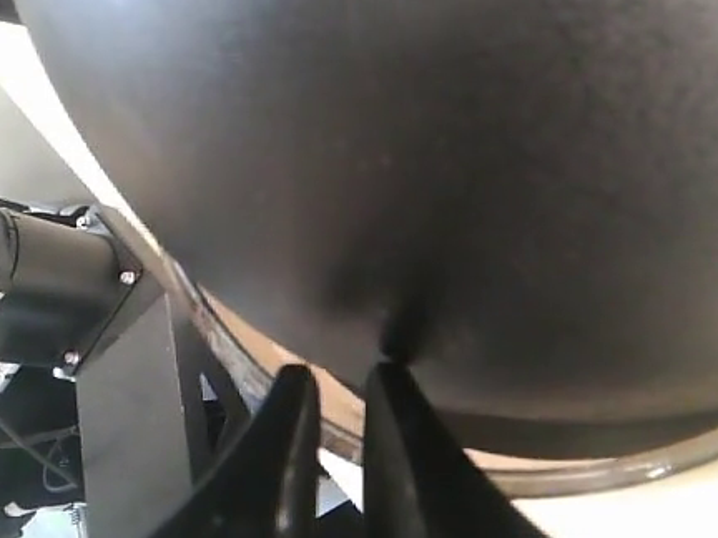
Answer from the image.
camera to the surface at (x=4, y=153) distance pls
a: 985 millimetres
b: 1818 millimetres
a: 985 millimetres
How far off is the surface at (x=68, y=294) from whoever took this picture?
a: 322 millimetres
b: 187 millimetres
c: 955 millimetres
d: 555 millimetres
d: 555 millimetres
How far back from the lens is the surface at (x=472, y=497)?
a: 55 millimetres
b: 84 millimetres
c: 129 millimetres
b: 84 millimetres
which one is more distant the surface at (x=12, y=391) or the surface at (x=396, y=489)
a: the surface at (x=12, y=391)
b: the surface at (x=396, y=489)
a: the surface at (x=12, y=391)
